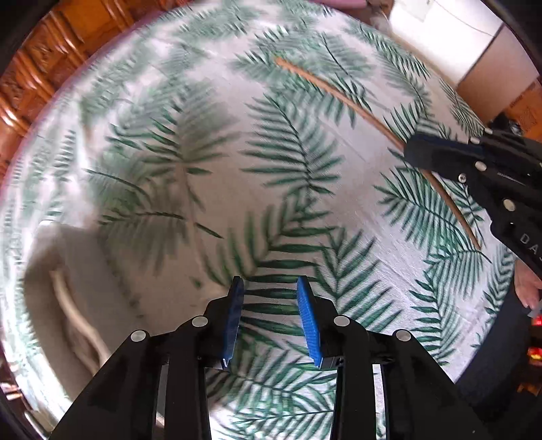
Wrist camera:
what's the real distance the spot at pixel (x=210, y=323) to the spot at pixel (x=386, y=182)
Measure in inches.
roughly 6.2 in
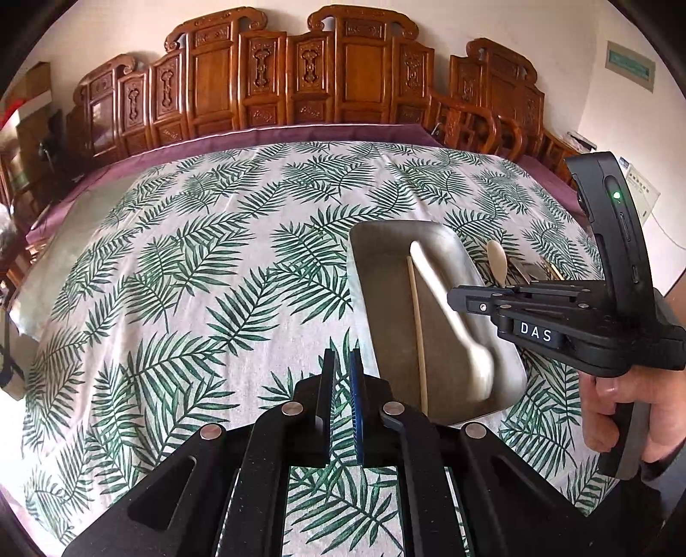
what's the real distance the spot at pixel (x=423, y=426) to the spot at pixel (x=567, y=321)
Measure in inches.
roughly 4.0 in
